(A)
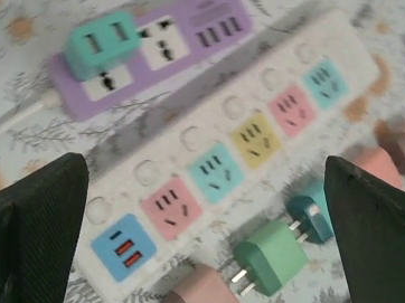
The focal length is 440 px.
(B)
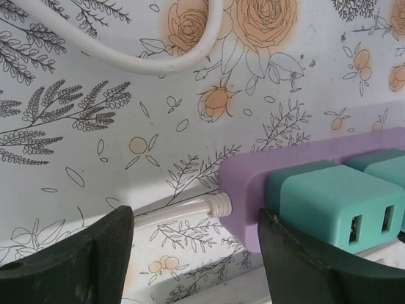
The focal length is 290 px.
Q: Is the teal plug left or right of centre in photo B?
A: Right.
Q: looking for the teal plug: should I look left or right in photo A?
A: Left.
